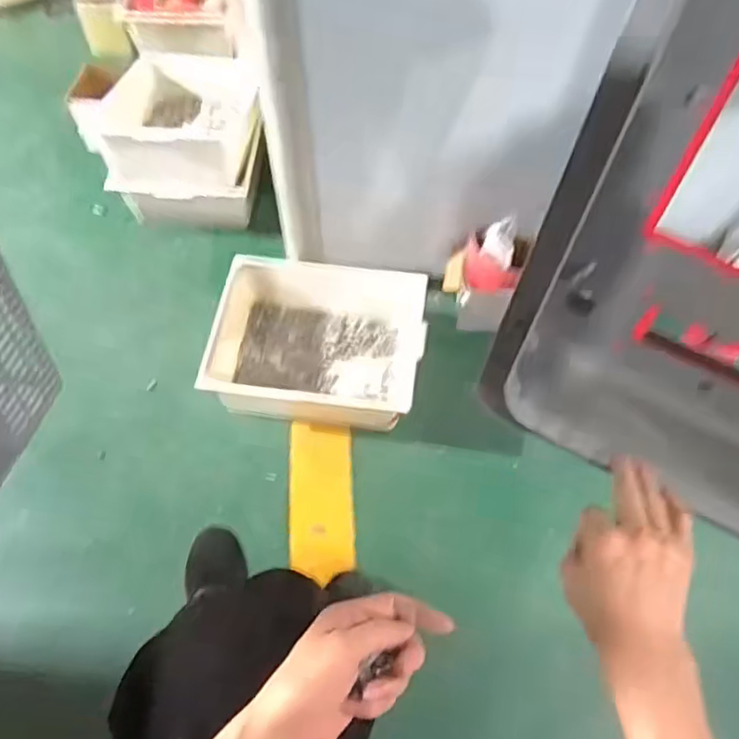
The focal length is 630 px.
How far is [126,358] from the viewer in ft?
3.918

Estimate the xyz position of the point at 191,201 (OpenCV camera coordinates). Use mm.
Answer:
(-355, -325, 1320)

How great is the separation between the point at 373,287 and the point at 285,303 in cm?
17.4

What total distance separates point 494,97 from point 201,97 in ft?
2.427

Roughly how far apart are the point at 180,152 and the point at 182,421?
524mm

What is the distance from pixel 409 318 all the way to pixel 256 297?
0.290 m

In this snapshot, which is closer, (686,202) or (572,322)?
(572,322)

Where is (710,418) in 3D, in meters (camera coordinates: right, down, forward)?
(0.303, 0.046, 0.549)

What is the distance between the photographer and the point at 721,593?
1189 mm

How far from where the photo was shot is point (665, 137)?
47.6 cm

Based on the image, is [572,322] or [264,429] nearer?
[572,322]

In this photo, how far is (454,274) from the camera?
118.6 centimetres

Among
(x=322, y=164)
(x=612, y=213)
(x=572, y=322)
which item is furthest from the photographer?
(x=322, y=164)

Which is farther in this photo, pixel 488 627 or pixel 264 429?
pixel 264 429

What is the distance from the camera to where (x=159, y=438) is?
3.595ft

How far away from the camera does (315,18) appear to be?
2.910 feet

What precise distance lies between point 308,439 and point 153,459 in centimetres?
27.2

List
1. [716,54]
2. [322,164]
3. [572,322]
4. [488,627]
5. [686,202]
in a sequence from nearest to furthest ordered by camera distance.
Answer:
[716,54]
[572,322]
[488,627]
[322,164]
[686,202]

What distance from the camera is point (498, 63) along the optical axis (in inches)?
38.08

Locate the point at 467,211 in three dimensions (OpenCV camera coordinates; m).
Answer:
(0.169, -0.262, 1.118)

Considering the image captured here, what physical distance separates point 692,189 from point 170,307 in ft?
3.376

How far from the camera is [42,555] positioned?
42.15 inches

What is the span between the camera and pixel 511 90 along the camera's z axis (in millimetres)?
985
